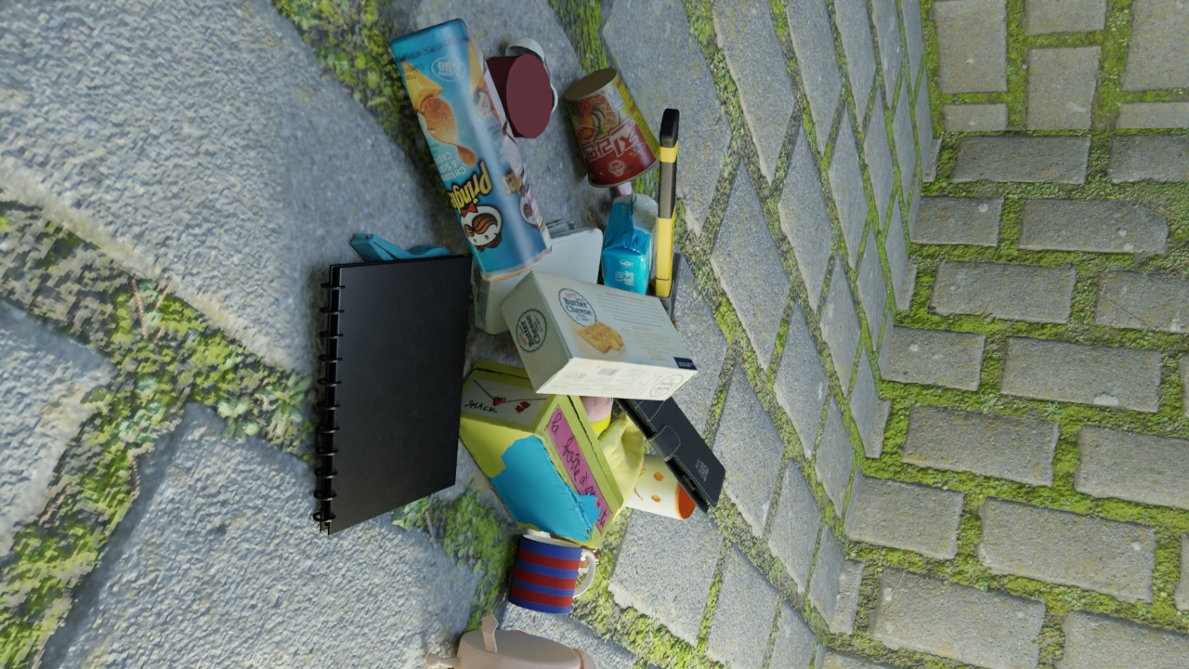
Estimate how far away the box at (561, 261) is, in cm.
95.0
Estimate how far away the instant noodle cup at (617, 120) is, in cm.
101.0
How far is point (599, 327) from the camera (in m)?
0.84
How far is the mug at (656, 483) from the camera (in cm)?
121.3
